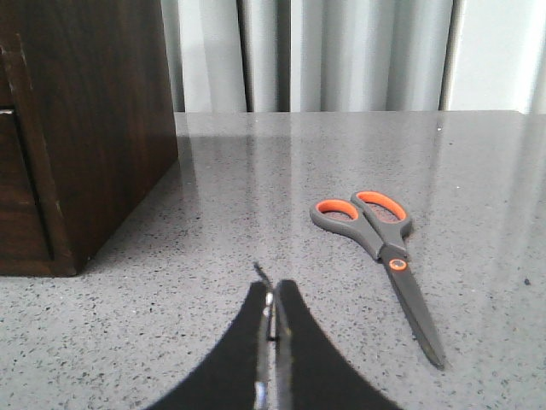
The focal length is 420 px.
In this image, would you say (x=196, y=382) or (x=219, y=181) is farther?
(x=219, y=181)

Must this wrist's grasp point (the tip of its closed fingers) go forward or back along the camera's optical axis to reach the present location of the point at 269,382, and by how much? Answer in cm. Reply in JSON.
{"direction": "back", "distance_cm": 1.9}

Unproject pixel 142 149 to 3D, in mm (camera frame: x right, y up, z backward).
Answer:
(-126, 44, -394)

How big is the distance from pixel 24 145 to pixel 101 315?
109mm

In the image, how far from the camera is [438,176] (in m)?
0.444

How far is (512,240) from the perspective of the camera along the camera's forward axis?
0.320 meters

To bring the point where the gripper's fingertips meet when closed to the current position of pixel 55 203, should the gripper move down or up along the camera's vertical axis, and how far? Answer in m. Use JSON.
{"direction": "up", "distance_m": 0.027}

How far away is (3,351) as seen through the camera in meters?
0.225

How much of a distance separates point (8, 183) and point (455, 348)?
27.3 cm

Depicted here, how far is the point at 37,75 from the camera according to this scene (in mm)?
239

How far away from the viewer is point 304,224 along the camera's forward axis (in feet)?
1.153

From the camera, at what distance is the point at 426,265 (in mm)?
292

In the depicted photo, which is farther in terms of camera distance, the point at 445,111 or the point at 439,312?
the point at 445,111

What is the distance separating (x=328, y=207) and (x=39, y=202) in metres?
0.221

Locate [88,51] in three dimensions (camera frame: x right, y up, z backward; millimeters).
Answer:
(-131, 100, -293)

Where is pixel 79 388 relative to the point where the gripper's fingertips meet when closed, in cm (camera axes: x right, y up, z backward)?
(-9.5, -6.0, -8.5)

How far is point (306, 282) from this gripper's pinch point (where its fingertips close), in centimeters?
16.3

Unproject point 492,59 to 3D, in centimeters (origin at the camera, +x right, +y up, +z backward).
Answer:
(34.4, 21.7, -67.0)

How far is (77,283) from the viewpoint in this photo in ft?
0.916

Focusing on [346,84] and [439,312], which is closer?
[439,312]

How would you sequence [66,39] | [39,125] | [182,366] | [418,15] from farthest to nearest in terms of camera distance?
[418,15] > [66,39] > [39,125] > [182,366]

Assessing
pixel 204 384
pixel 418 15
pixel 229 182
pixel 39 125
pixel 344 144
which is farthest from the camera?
pixel 418 15

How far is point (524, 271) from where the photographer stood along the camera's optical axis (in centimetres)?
28.3

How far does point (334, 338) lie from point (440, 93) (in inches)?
23.94

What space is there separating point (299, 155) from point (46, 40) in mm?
321

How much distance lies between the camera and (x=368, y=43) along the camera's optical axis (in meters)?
0.669

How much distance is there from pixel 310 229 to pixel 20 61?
0.226 meters
